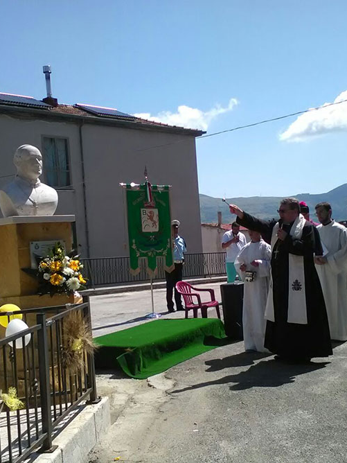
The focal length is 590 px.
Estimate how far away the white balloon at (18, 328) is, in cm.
427.3
